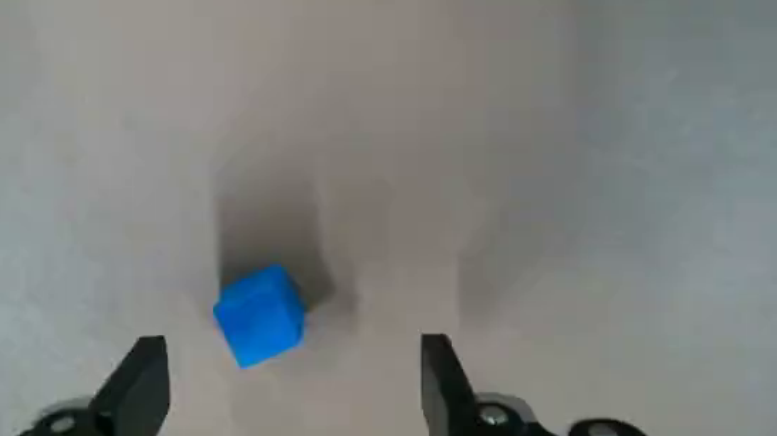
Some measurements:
To keep the small blue magnetic cube at 259,315 in the shot while discarding one half, left or right, which half goes?

right

After mirroring the image top-to-bottom, is the small blue magnetic cube at 259,315 on the left or right side?

left

